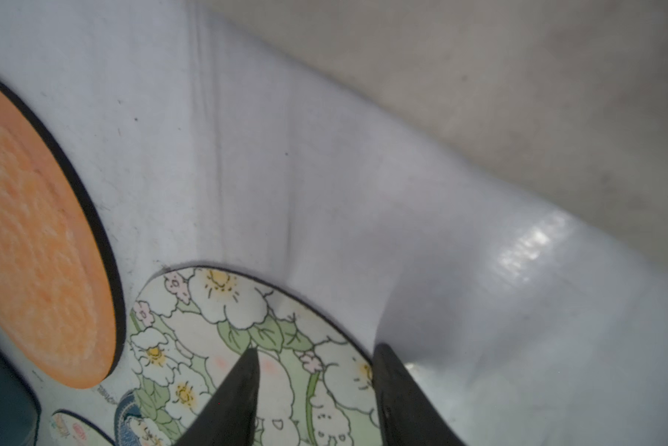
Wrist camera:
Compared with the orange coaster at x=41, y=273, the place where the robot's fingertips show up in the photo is lower.
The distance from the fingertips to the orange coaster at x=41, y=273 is 8 inches.
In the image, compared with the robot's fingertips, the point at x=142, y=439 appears lower.
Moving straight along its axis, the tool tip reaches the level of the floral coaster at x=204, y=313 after 1 inch.
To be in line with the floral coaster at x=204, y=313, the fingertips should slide 2 inches to the left.
